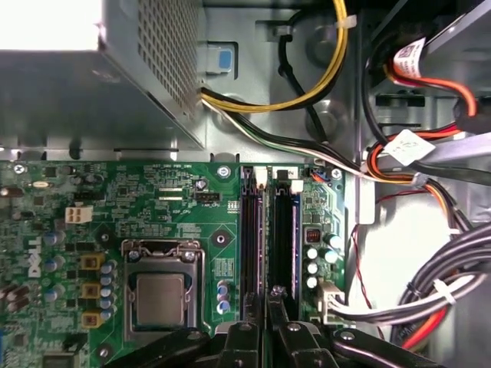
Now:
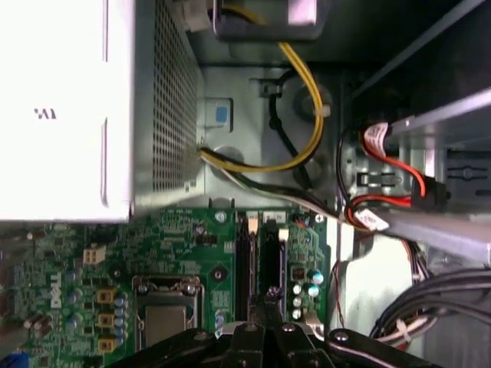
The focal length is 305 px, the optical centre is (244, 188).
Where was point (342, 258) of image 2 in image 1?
[362, 222]
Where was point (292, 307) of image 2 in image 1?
[307, 273]
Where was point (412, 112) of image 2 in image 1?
[459, 14]
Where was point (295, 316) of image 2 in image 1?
[311, 284]
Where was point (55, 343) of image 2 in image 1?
[33, 319]
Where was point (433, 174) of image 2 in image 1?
hidden
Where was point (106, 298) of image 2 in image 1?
[91, 265]
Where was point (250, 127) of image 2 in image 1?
[257, 74]
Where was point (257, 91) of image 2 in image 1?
[264, 35]
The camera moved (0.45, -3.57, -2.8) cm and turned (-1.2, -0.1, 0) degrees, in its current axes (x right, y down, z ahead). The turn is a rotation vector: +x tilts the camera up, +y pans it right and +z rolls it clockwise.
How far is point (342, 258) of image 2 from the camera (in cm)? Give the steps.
Match in image 1: (362, 222)
Lens distortion: small
With the camera's turn undone = (362, 222) rotated by (1.2, 0.1, 0) degrees = (362, 216)
Shift in y = 216 - 258 = -42 px
Pixels from centre = 216 - 188 = 28 px
Depth = (focal length · move down - pixels from centre · move ahead) / shift = (305 · (-3.57) - 28 · (-2.8)) / (-42) = (-1088.85 - (-78.4)) / (-42) = -1010.45 / (-42) = 24.1 cm
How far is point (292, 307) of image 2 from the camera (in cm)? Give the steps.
Match in image 1: (307, 273)
Lens distortion: small
With the camera's turn undone = (307, 273) rotated by (1.2, 0.1, 0) degrees = (307, 266)
Shift in y = 266 - 307 = -41 px
Pixels from centre = 266 - 188 = 78 px
Depth = (focal length · move down - pixels from centre · move ahead) / shift = (305 · (-3.57) - 78 · (-2.8)) / (-41) = (-1088.85 - (-218.4)) / (-41) = -870.45 / (-41) = 21.2 cm
